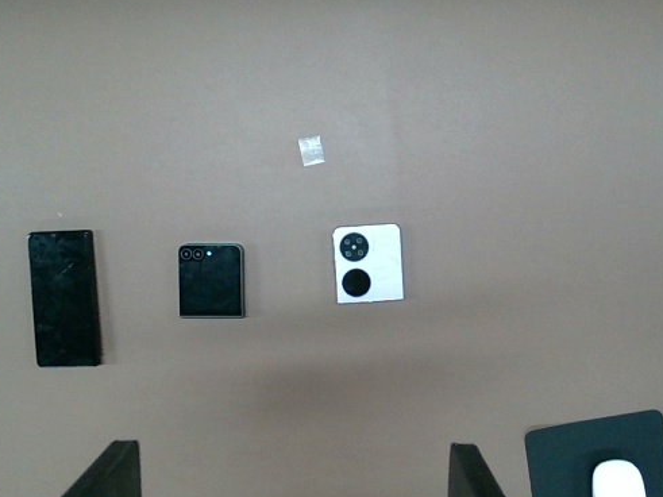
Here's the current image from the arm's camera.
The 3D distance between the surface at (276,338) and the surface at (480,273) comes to 24.3 centimeters.
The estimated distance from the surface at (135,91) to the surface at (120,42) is 5.4 centimeters.
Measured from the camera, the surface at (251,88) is 57.6 centimeters away.
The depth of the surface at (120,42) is 57.3 centimeters.
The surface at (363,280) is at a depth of 58.6 centimeters.
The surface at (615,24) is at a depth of 56.6 centimeters.
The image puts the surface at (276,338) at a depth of 59.9 centimeters.
